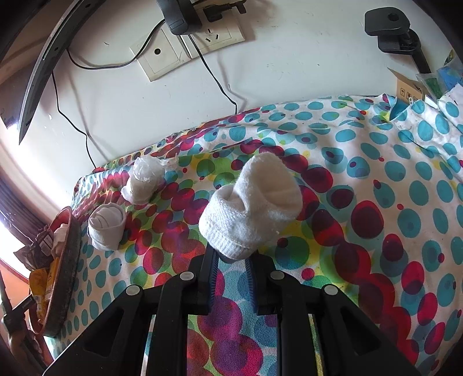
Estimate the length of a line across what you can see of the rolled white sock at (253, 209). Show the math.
Physical size: about 5.4 cm
Edges: (213, 247), (292, 173)
Size in the image = sqrt((292 - 213)^2 + (247 - 173)^2) = 108 px
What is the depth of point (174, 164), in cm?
21.6
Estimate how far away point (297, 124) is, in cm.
20.0
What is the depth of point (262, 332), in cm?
8.6
